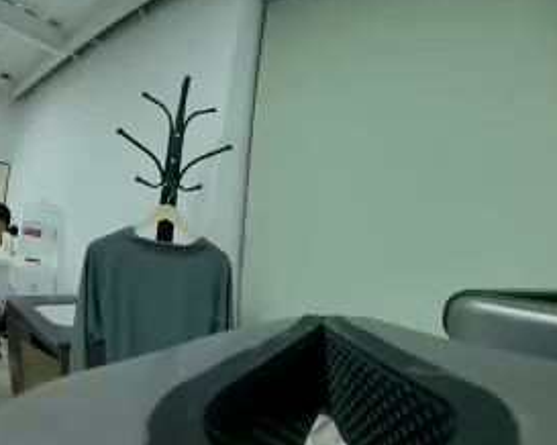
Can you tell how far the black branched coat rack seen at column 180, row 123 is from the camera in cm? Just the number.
107.4

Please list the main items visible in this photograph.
Coat rack, hanger, shirt, table, gripper jaws, partly visible person

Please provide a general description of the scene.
The photograph shows an indoor space with pale walls, viewed from behind the dark jaws of a gripper. A garment hangs from a branched stand on the left, with a table and part of a person farther back. A rounded grey object is partly visible at the right edge.

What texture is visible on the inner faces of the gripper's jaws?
The inner faces have a dark, raised grid-like texture.

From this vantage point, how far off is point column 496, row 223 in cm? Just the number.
93.7

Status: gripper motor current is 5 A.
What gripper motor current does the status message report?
The reported gripper motor current is 5 A.

